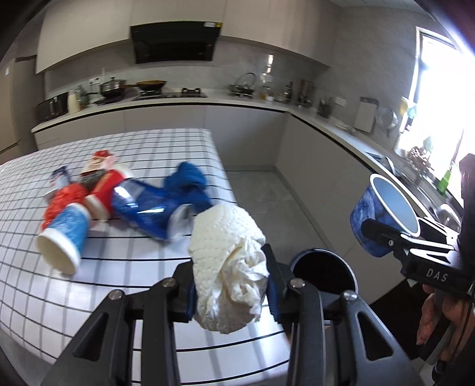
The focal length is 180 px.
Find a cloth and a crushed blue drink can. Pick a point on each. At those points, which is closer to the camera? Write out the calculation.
Cloth: pixel (230, 268), depth: about 8.3 cm
Crushed blue drink can: pixel (147, 208), depth: about 20.2 cm
Depths: 8.3 < 20.2
Answer: cloth
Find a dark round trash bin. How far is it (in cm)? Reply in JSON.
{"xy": [319, 267], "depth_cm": 52.8}
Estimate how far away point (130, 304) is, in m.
0.063
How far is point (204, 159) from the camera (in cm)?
42.7
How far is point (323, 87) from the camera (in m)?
1.714
